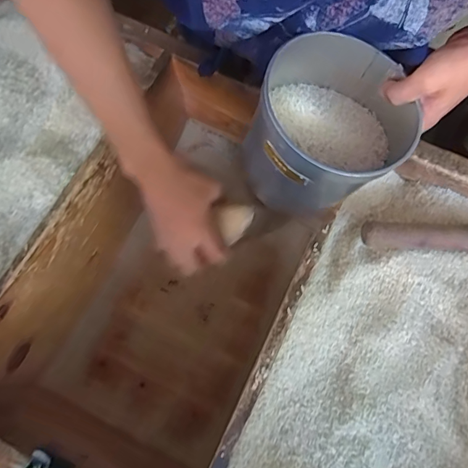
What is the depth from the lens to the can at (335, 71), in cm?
42.0
